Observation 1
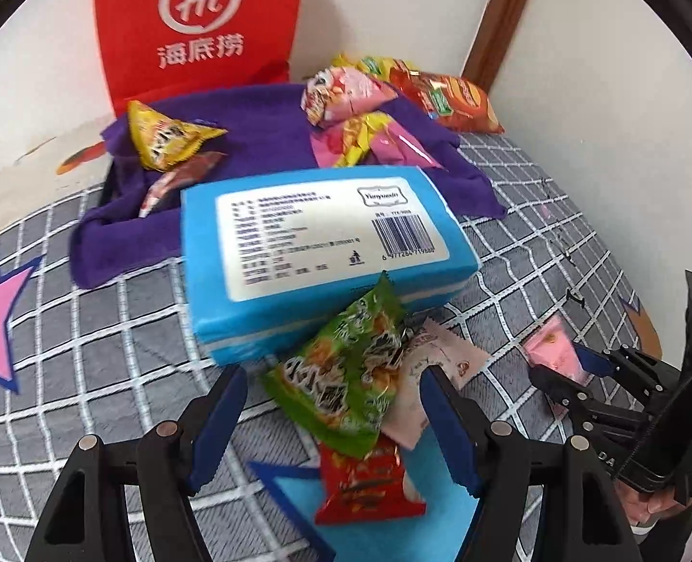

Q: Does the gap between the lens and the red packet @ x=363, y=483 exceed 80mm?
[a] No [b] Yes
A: [b]
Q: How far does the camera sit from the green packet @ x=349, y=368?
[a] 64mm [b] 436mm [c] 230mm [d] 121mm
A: [d]
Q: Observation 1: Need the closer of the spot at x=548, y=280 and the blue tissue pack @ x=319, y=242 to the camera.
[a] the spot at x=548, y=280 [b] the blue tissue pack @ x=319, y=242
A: [b]
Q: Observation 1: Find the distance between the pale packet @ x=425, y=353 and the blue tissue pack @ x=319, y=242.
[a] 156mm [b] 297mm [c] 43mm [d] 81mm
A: [d]
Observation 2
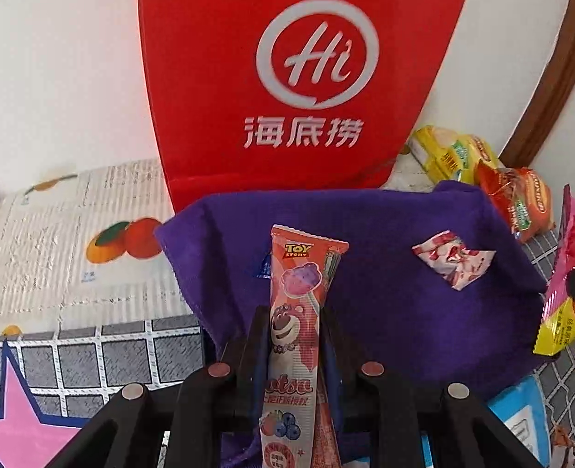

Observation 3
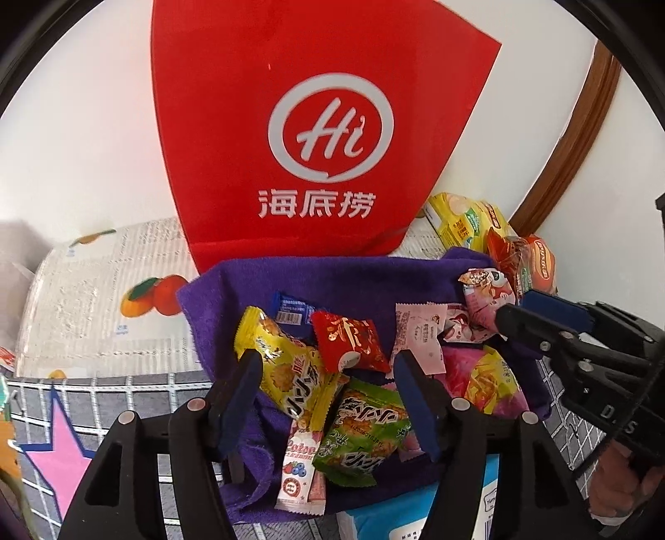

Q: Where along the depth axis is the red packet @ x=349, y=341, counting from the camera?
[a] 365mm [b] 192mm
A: [b]
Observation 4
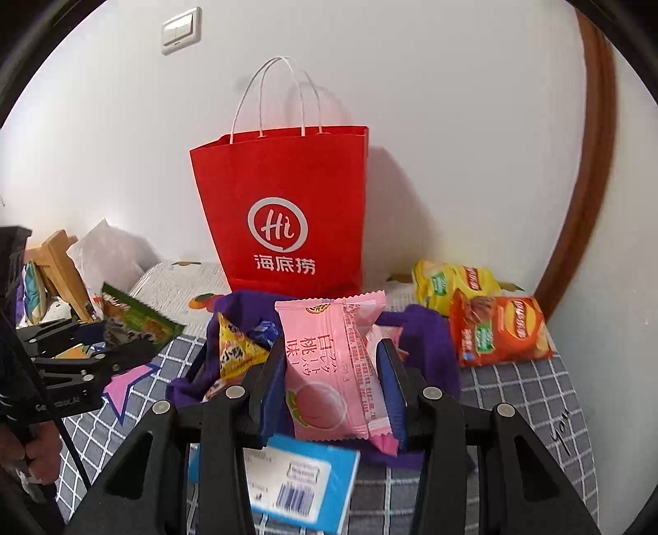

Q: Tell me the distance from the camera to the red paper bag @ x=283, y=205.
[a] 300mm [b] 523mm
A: [a]
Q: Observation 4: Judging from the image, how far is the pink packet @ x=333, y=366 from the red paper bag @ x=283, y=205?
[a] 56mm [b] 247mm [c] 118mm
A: [b]
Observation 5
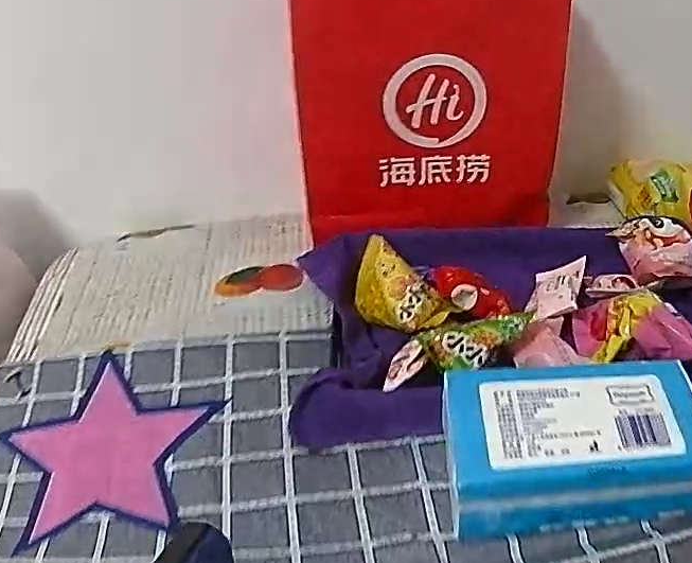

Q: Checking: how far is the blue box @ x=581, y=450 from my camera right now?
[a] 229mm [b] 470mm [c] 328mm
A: [c]
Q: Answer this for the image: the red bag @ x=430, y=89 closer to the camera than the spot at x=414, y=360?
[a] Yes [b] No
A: [b]
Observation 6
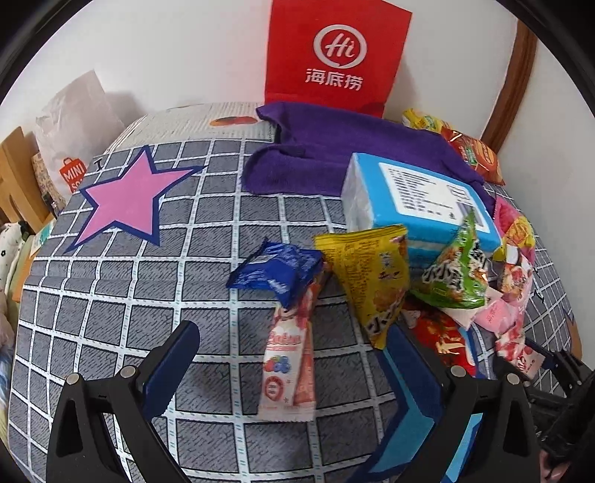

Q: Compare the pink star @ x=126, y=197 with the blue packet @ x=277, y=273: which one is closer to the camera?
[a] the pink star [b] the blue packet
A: [b]
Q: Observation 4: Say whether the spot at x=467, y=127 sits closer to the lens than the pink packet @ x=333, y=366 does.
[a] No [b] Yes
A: [a]
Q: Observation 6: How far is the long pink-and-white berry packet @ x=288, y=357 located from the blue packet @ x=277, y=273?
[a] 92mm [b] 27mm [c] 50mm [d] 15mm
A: [c]
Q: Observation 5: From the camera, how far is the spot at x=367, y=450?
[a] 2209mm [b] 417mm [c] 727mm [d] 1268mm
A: [b]
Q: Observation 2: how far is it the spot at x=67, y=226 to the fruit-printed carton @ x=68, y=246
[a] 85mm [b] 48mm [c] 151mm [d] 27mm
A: [d]
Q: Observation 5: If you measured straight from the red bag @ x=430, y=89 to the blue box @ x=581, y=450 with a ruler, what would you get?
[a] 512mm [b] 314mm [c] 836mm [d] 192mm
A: [b]
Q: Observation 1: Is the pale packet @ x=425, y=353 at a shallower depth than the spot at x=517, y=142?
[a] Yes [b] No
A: [a]
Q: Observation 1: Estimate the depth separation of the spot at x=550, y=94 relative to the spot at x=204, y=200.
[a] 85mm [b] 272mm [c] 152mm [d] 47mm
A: [b]
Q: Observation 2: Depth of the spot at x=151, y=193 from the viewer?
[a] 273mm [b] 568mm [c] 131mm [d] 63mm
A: [a]
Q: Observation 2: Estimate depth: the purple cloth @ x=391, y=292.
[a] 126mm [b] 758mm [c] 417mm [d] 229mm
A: [d]
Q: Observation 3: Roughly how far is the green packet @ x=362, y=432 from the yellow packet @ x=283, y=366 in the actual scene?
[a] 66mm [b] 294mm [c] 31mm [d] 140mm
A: [a]
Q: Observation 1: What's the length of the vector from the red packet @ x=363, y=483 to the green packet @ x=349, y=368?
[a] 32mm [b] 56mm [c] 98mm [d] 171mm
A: [b]
